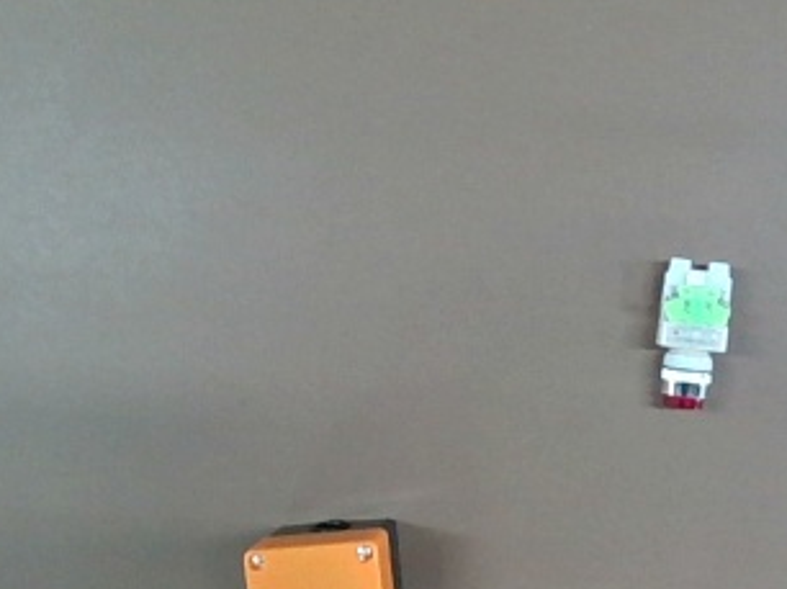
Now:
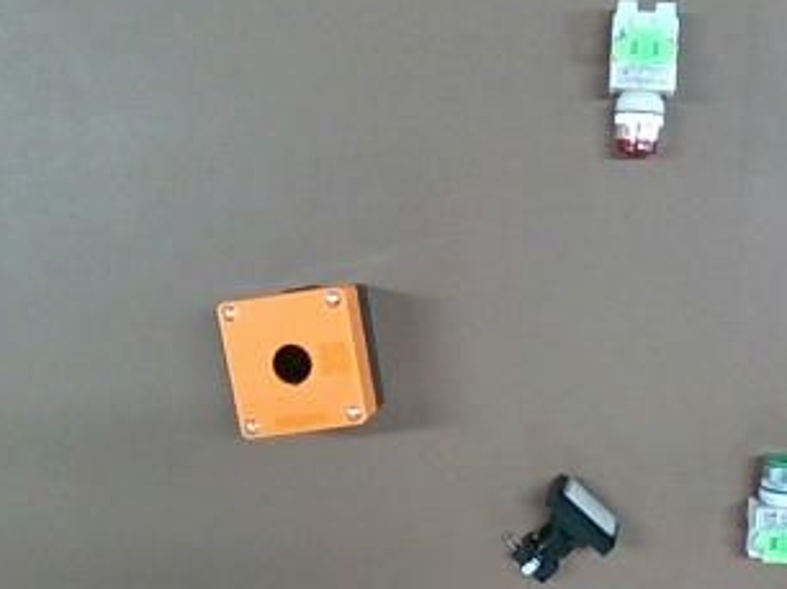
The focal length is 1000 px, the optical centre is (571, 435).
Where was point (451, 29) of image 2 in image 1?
[499, 273]
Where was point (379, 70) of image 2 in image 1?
[424, 309]
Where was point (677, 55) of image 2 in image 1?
[729, 315]
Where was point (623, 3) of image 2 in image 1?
[676, 261]
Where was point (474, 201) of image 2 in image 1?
[512, 443]
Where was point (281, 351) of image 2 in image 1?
out of view
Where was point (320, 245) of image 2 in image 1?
[352, 479]
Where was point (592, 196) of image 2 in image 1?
[633, 444]
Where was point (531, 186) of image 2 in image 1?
[571, 431]
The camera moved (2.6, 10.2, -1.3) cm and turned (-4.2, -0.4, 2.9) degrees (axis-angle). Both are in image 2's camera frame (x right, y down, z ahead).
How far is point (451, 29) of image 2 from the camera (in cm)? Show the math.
In image 1: (499, 273)
Lens distortion: small
Corrected for the turn = (499, 273) rotated by (4.2, 0.4, -2.9) degrees = (495, 201)
Shift in y = 201 − 29 = 172 px
Pixels from centre = 201 − 435 = -234 px
Depth = (focal length × move down − pixels from centre × move ahead) ÷ shift = (1000 × 10.2 − (-234) × (-1.3)) ÷ 172 = (10200 − 304.2) ÷ 172 = 9895.8 ÷ 172 = 57.5 cm
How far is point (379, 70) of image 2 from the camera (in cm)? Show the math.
In image 1: (424, 309)
Lens distortion: small
Corrected for the turn = (424, 309) rotated by (4.2, 0.4, -2.9) degrees = (421, 241)
Shift in y = 241 − 70 = 171 px
Pixels from centre = 241 − 435 = -194 px
Depth = (focal length × move down − pixels from centre × move ahead) ÷ shift = (1000 × 10.2 − (-194) × (-1.3)) ÷ 171 = (10200 − 252.2) ÷ 171 = 9947.8 ÷ 171 = 58.2 cm
